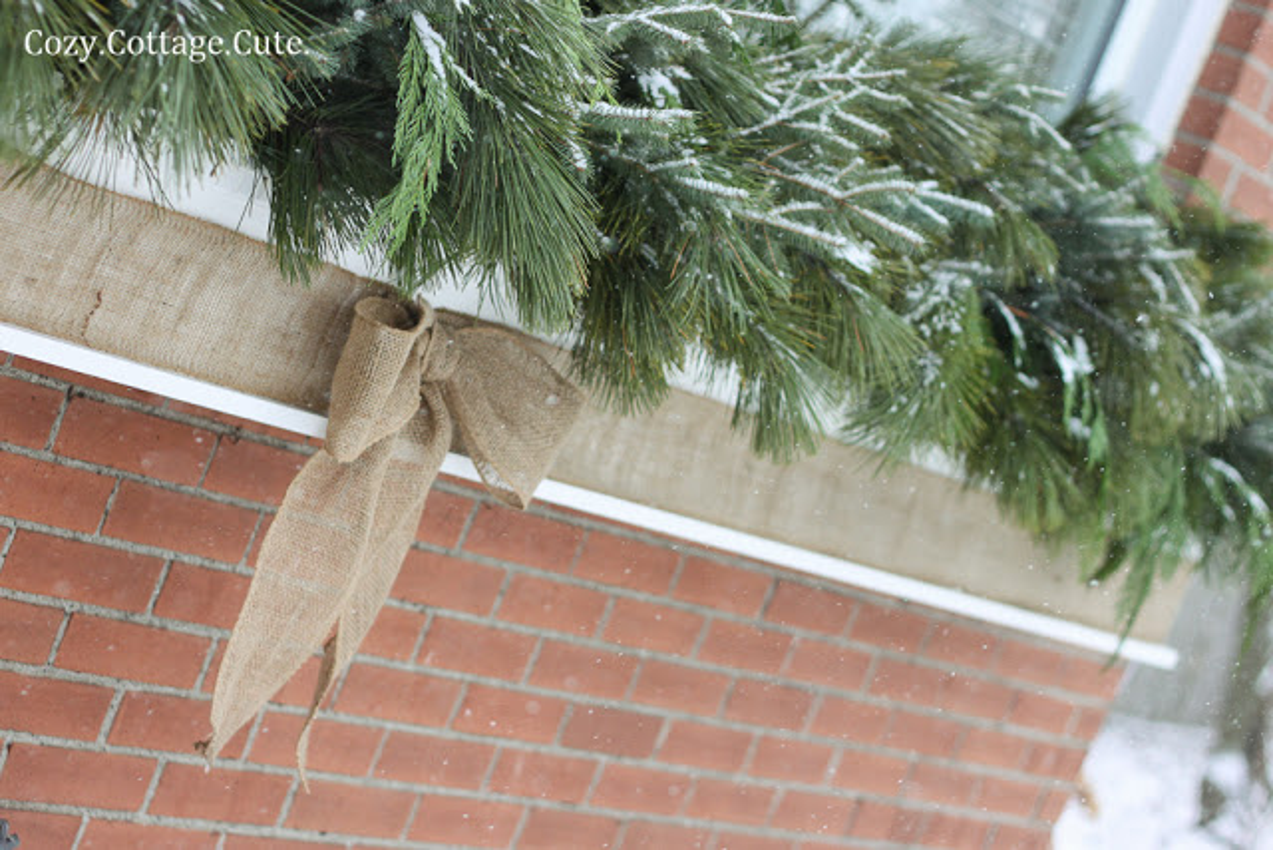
Question: Depth to the red brick seen at [134, 442], please. Round it.
Answer: 2.1 m

Question: does the burlap bow seen at [380, 490] sit further than 3 m away from the lens
Reply YES or NO.
Answer: NO

Question: The surface at [1031, 170] — depth? Round it.
Answer: 2.3 m

Question: please estimate depth for the surface at [701, 221]
Round it.
Answer: 1.8 m

Question: How distant is the burlap bow seen at [380, 490] from the surface at [701, 221]? Round it.
Answer: 0.5 m

